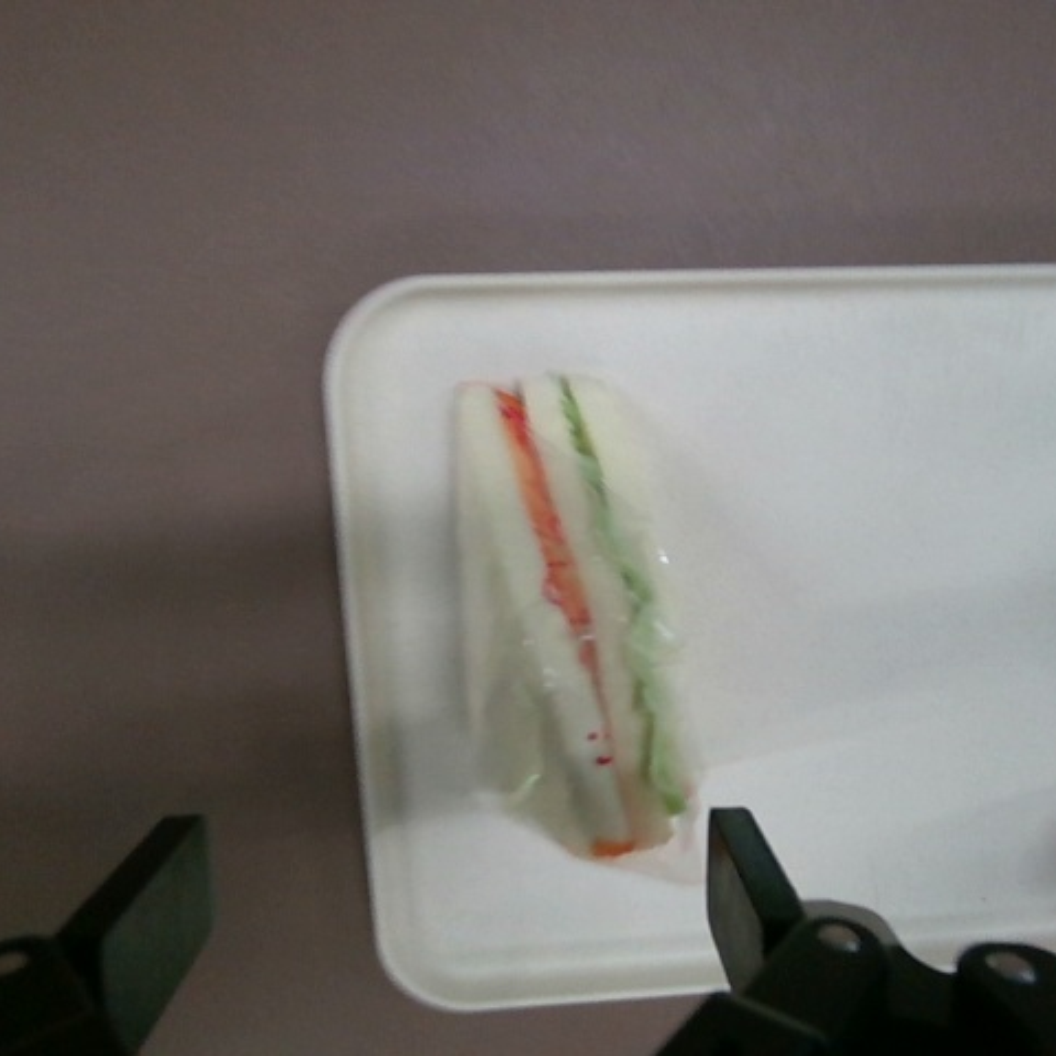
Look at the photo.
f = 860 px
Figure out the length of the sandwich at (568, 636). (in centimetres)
That's around 15 centimetres.
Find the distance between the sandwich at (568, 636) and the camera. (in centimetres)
It's 25 centimetres away.
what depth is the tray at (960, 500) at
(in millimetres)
About 299 millimetres.
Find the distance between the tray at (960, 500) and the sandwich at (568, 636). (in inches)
Estimated: 6 inches.
